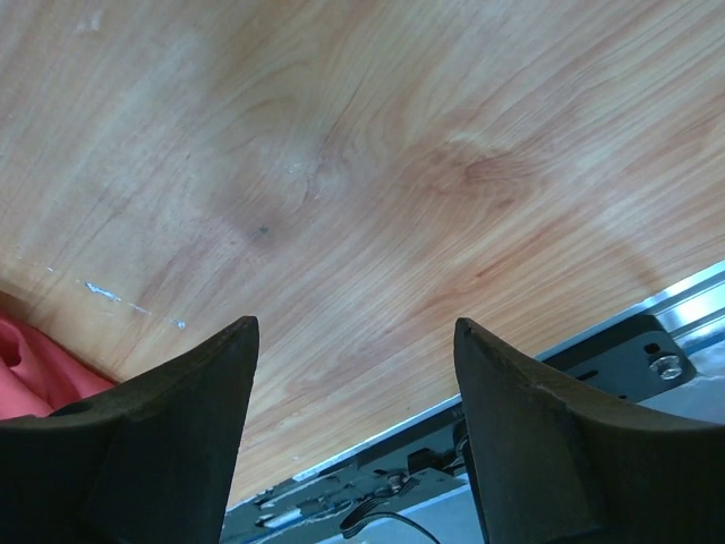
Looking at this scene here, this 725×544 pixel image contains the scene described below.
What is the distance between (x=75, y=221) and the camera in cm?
14.7

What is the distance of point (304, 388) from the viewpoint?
0.230 m

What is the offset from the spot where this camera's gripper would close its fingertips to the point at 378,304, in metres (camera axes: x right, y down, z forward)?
(0.015, -0.005, 0.039)

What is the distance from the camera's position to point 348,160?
0.139 m

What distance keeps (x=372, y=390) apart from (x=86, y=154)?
0.557 ft

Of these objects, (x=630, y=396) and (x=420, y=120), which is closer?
(x=420, y=120)

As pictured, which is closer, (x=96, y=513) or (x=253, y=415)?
(x=96, y=513)

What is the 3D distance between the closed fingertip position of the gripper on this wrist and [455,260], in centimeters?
5.6

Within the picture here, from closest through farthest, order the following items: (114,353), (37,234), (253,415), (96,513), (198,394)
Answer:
(96,513)
(198,394)
(37,234)
(114,353)
(253,415)

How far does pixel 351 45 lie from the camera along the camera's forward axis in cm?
11.5

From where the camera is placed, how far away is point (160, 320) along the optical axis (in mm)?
184

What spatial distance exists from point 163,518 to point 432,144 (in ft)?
0.386

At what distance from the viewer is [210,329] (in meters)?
0.191

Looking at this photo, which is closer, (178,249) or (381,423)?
(178,249)

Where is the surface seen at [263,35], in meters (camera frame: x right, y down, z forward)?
(-0.025, -0.060, 0.112)

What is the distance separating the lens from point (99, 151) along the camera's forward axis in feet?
0.427

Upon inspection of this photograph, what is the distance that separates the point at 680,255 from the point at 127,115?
0.211m

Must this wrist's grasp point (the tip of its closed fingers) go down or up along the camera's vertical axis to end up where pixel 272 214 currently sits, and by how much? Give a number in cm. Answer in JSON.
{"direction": "up", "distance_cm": 3.8}

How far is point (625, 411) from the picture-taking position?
7.3 cm

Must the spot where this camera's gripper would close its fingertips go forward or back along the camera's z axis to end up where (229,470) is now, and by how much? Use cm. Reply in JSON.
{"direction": "back", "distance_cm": 3.4}

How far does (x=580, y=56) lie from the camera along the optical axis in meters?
0.122

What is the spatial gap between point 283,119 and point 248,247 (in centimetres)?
5.2

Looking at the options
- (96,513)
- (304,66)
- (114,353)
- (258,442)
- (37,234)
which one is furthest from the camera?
(258,442)

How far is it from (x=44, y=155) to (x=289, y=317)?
103mm

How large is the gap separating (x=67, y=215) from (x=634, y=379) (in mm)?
281

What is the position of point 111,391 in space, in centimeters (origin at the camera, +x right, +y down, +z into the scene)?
(-4.9, 2.4, 8.6)

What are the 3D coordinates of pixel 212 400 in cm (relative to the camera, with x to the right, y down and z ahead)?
(-3.4, 3.0, 10.2)
